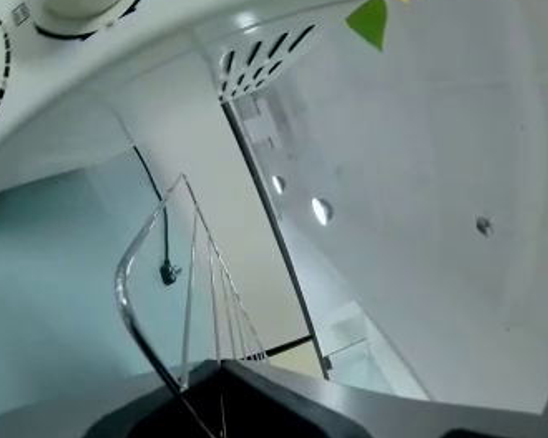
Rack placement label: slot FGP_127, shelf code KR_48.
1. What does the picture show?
A tilted close-up view of a shiny metal wire rack near a white appliance with vent slots, with a dark cord hanging behind.
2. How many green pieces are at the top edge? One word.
One
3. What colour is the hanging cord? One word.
Black
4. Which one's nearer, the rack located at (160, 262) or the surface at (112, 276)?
the surface at (112, 276)
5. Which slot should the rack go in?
The rack should go in slot FGP_127.
